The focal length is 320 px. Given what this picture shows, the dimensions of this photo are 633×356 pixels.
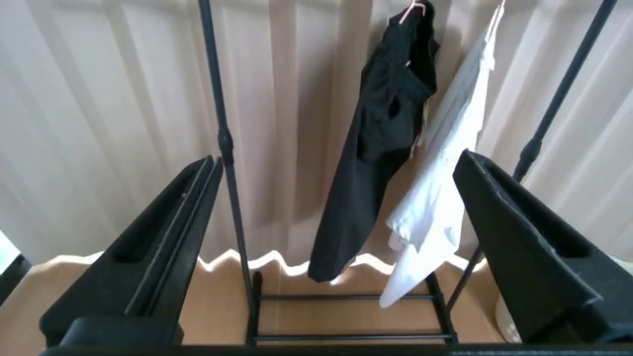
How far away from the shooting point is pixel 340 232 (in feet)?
1.613

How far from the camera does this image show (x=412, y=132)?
0.591 metres

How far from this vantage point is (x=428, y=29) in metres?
0.583

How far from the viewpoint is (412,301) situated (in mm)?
1173
